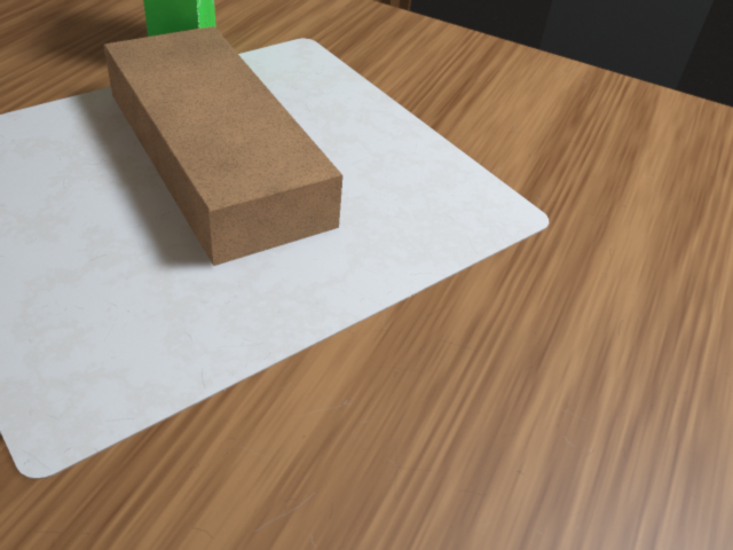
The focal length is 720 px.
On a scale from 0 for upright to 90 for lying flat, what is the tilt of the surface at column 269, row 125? 90°
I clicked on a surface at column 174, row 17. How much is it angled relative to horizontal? 90°
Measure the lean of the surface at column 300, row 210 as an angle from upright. 0°
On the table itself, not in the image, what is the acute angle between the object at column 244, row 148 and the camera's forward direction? 35°
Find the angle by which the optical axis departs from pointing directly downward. 46°
